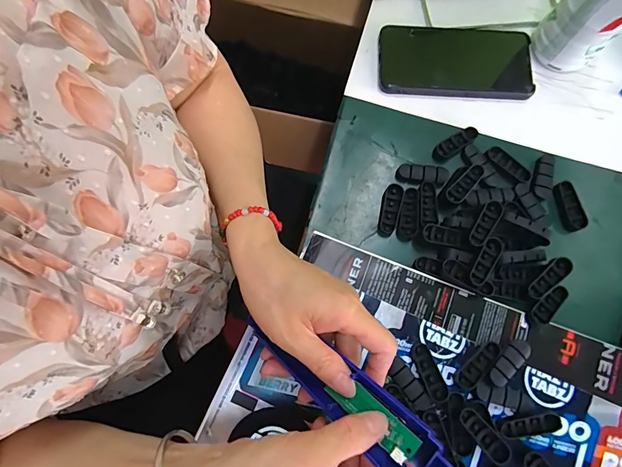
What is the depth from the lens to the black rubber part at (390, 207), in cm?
36.7
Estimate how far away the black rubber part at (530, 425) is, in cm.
31.5
